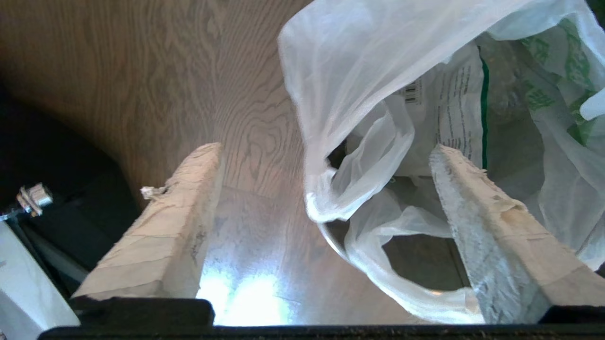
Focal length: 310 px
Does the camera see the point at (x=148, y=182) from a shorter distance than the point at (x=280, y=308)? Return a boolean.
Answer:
true
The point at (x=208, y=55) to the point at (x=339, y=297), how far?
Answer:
611 mm
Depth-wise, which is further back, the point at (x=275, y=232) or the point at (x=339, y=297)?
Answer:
the point at (x=339, y=297)
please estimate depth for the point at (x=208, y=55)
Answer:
464 mm
